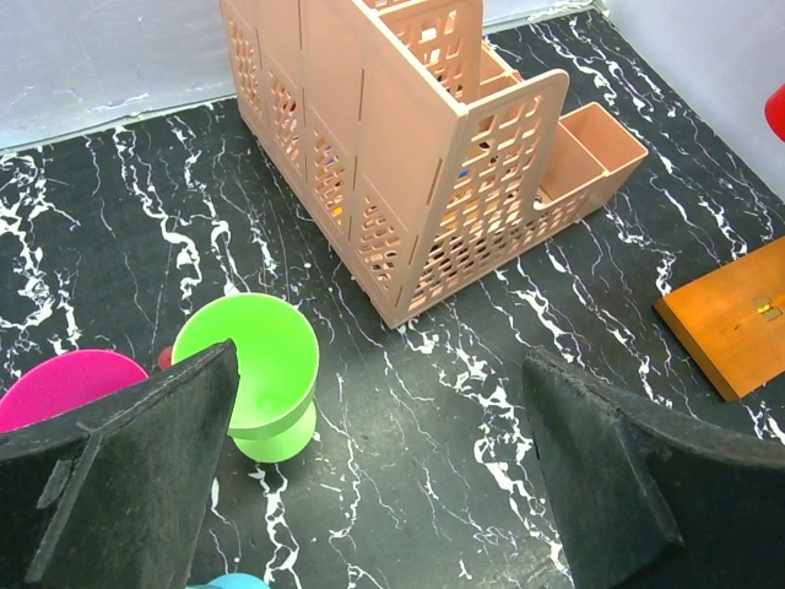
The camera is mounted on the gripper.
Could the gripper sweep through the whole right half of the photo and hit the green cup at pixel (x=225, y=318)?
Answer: no
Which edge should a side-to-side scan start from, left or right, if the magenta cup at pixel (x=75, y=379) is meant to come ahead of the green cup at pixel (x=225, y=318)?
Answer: left
